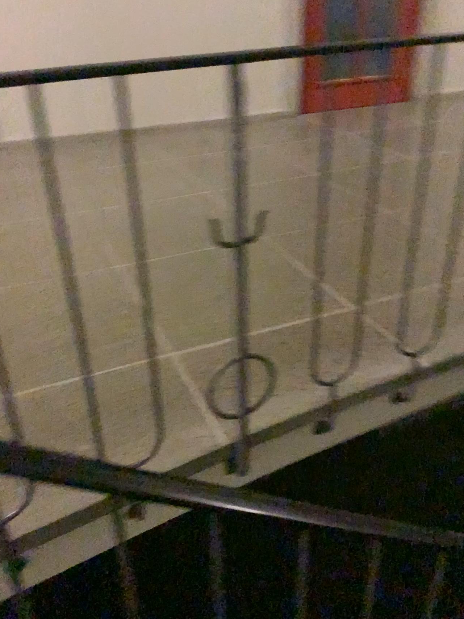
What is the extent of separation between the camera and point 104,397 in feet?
5.27

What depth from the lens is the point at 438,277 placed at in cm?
218

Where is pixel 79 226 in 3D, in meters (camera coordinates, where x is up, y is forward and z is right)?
(0.40, 2.73, -0.72)

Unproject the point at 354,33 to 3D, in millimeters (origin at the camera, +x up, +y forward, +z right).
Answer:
(2059, 4216, 911)

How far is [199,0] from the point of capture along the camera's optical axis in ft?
12.8

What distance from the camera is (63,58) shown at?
3.73 meters

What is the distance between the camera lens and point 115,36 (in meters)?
3.75

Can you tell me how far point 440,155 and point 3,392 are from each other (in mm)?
2920

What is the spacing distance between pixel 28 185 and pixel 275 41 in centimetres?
202

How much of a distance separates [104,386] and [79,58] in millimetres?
2865

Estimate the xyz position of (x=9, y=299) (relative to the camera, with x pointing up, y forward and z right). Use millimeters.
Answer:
(38, 2178, -842)

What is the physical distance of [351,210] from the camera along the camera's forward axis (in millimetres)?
2833

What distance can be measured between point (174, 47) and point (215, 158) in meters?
1.01

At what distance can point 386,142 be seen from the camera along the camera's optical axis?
380 centimetres

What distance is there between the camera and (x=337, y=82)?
14.7 ft

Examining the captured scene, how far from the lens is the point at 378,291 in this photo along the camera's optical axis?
2.12 m
